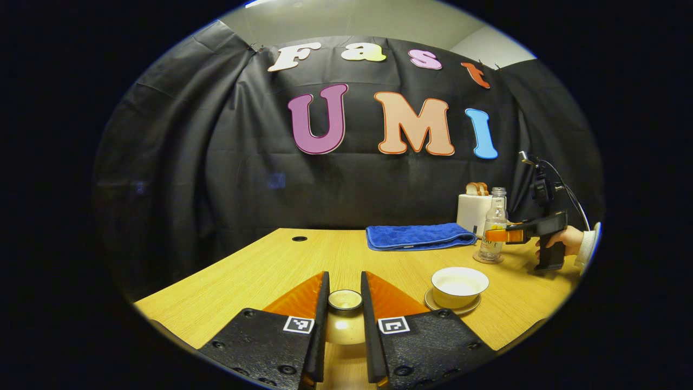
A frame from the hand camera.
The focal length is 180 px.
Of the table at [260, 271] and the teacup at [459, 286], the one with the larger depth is the table.
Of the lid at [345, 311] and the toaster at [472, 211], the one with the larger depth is the toaster.
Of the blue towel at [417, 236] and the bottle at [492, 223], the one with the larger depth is the blue towel.
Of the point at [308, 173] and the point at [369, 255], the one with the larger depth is the point at [308, 173].
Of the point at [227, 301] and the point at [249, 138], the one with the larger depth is the point at [249, 138].
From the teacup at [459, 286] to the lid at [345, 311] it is 191 millimeters.
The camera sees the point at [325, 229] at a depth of 729 millimeters.
